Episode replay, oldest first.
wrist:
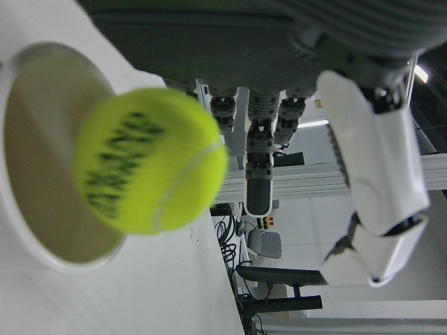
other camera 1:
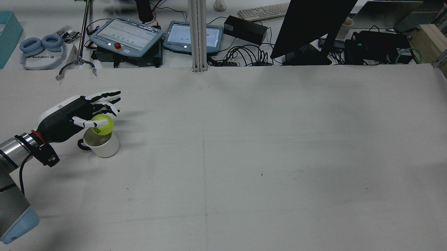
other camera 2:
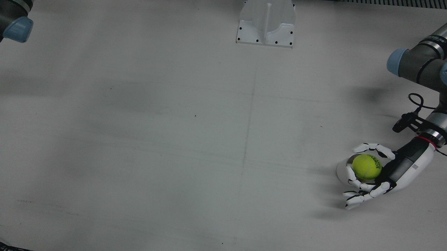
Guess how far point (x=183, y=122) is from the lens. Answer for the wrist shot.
12.4 centimeters

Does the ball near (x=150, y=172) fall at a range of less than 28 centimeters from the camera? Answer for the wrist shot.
Yes

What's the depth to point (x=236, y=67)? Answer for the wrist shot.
9.1 centimeters

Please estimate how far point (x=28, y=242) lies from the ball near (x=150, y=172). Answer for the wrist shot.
4.7 centimeters

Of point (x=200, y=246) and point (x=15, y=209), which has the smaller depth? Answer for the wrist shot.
Point (x=15, y=209)

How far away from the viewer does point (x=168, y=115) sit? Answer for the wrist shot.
12.3 centimeters

